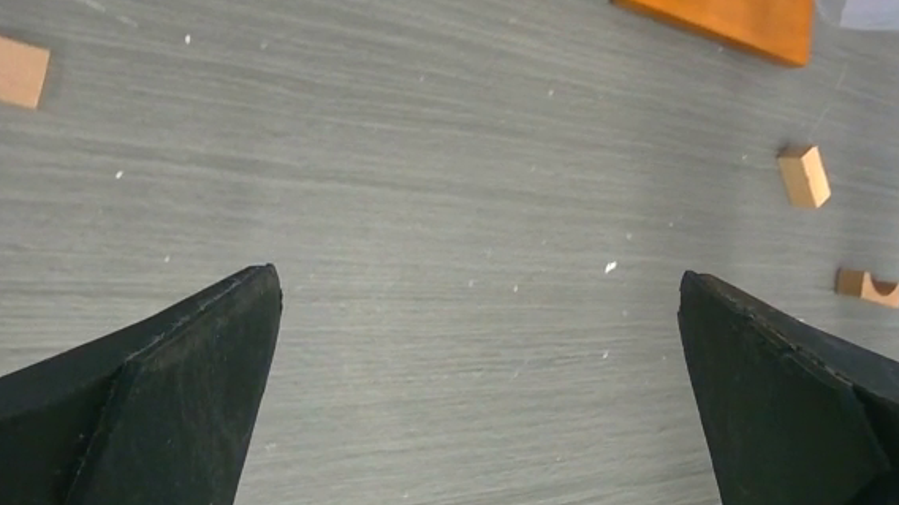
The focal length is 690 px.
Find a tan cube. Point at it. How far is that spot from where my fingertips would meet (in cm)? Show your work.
Where the fingertips would meet: pixel (474, 281), depth ≈ 14.9 cm
Tan cube: pixel (7, 76), depth ≈ 27.3 cm
Ahead = object depth − fingertip depth = 27.3 − 14.9 = 12.4 cm
Right of the fingertips ≈ -19.1 cm
Down from the fingertips ≈ -6.7 cm
Total distance = √(ahead² + right² + down²) = √(12.4² + (-19.1)² + (-6.7)²) = 23.7 cm
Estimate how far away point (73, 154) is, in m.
0.307
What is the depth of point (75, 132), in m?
0.307
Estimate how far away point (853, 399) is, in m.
0.078
